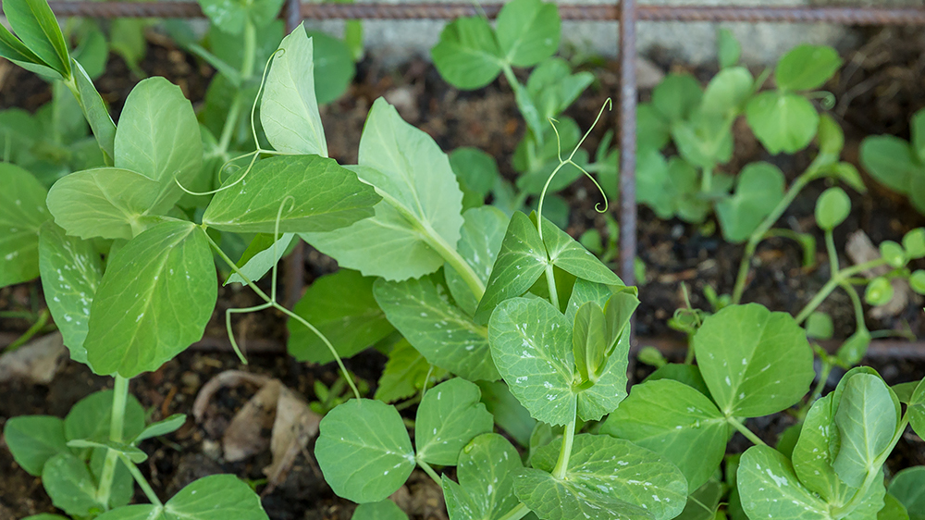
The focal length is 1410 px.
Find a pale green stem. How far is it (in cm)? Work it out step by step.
Pixel: (114, 438)
Edge pixels: (103, 505), (122, 377)
Size in the image = sqrt((122 - 103)^2 + (505 - 377)^2) = 129 px
True size ≈ 3.0 cm
Depth = focal length * true size / size in the image = 1410 * 3.0 / 129 = 32.8 cm
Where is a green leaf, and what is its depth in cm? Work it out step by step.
Pixel: (402, 205)
Edge pixels: (389, 279), (409, 124)
Size in the image = sqrt((409 - 389)^2 + (279 - 124)^2) = 156 px
True size ≈ 3.5 cm
Depth = focal length * true size / size in the image = 1410 * 3.5 / 156 = 31.6 cm
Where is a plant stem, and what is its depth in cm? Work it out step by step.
Pixel: (766, 228)
Edge pixels: (730, 300), (817, 156)
Size in the image = sqrt((817 - 730)^2 + (300 - 156)^2) = 168 px
True size ≈ 4.9 cm
Depth = focal length * true size / size in the image = 1410 * 4.9 / 168 = 41.1 cm
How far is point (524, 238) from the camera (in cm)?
29.7
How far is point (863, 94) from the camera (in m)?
0.447
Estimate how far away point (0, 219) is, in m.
0.337
